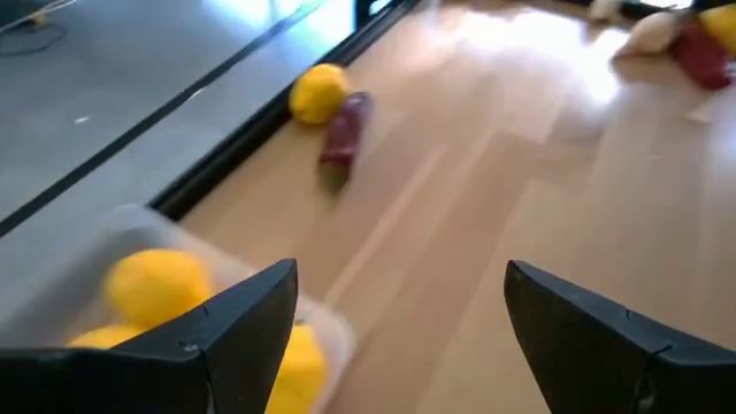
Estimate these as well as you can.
closer one (the spot at pixel (340, 202), the spot at pixel (368, 83)): spot at pixel (340, 202)
3D distance between the spot at pixel (274, 54) and the spot at pixel (547, 234) (centimetres): 198
Euclidean distance the spot at pixel (443, 345) to the spot at pixel (244, 324) (centimetres): 21
distance from the spot at pixel (340, 202) to the spot at pixel (368, 83) (centimetres): 17
depth to the spot at pixel (244, 324) (centimetres): 7
measured depth of the spot at pixel (443, 345) (centimetres): 26
range delta the spot at pixel (274, 54) minus the spot at pixel (493, 380) (centimetres): 173
